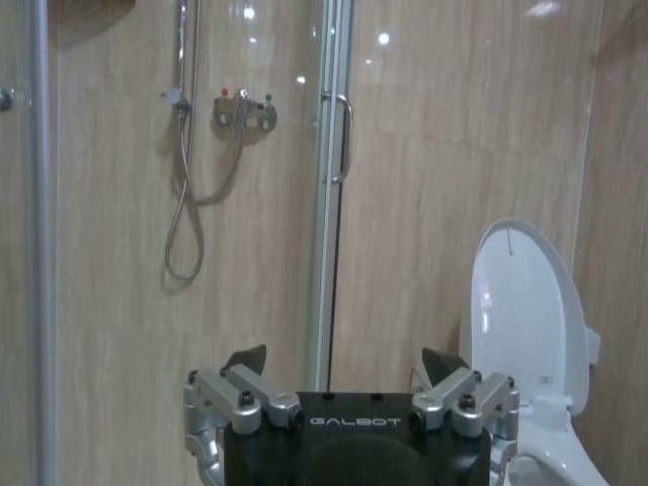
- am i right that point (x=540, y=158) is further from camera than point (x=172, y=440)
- Yep
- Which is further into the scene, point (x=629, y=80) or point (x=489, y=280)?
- Point (x=629, y=80)
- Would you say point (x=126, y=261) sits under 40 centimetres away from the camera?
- Nope
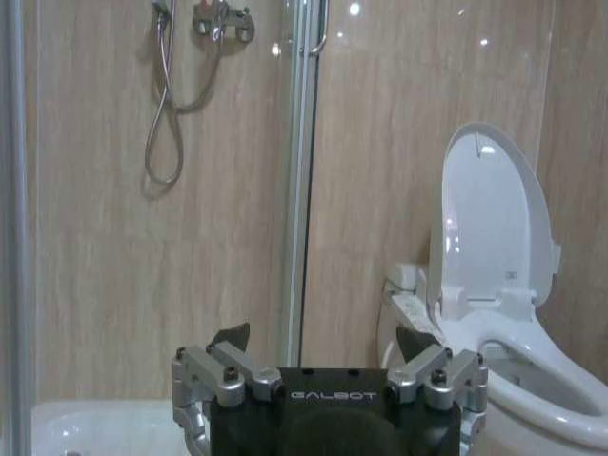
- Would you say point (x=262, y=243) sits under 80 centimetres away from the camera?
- Nope
